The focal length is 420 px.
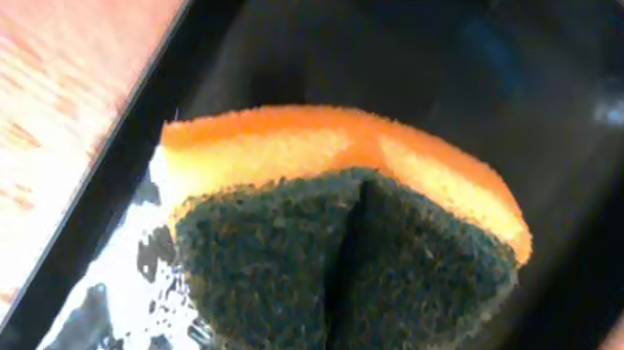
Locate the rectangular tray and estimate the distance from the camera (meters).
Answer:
(549, 108), 0.180 meters

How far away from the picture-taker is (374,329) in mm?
66

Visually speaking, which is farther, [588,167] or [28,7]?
[588,167]

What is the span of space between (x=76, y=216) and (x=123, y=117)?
0.035 metres

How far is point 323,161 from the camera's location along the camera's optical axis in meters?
0.067

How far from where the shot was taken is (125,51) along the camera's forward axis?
15.9cm

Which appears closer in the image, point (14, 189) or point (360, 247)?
point (360, 247)

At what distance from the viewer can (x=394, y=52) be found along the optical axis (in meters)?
0.169

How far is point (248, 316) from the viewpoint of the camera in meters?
0.064

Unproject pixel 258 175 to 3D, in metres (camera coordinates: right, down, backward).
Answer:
(-0.008, 0.000, -0.065)

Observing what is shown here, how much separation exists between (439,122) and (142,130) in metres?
0.115

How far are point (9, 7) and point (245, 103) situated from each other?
89mm

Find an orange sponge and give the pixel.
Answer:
(340,253)

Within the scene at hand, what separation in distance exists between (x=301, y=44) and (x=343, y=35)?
0.017 meters

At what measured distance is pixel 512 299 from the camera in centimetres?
18.9

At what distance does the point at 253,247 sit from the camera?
0.064 metres

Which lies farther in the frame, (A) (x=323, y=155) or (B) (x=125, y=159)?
(B) (x=125, y=159)

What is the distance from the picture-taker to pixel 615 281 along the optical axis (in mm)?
162

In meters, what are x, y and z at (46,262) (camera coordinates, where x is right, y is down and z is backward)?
(-0.081, 0.026, -0.127)
